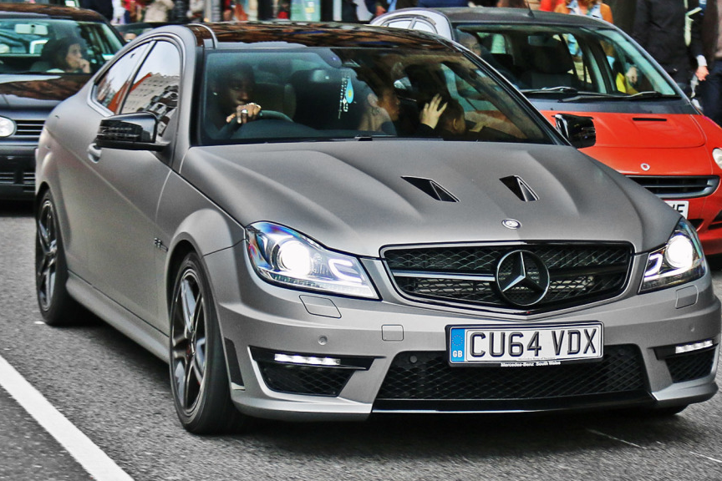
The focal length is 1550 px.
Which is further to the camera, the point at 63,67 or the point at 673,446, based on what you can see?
the point at 63,67

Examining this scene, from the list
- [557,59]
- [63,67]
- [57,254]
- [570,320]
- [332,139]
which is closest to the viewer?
[570,320]

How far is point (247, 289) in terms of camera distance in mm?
4937

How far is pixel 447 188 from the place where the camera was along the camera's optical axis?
5251 millimetres

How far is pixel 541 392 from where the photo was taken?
499cm

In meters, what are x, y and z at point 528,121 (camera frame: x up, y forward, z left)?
(0.48, 6.29, -0.68)

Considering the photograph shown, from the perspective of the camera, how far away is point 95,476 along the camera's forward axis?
15.9ft

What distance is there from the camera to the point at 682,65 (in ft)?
46.8

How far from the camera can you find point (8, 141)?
1141 centimetres

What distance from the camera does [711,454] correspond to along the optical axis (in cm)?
516

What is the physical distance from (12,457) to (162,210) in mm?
1102

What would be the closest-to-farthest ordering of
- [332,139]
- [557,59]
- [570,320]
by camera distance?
[570,320] → [332,139] → [557,59]

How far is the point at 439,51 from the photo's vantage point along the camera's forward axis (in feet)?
21.6

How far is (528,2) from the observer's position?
55.8ft

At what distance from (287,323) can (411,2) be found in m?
15.2

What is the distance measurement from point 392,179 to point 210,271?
2.31ft

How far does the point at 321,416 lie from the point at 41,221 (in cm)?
312

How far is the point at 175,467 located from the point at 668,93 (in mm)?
5984

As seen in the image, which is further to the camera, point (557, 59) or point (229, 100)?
point (557, 59)

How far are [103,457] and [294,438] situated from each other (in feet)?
2.14

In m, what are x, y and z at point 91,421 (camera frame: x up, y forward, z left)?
(-0.64, 5.55, 0.96)

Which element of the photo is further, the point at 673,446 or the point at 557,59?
the point at 557,59

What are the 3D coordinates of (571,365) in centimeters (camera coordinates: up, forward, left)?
(-40, 496, -67)
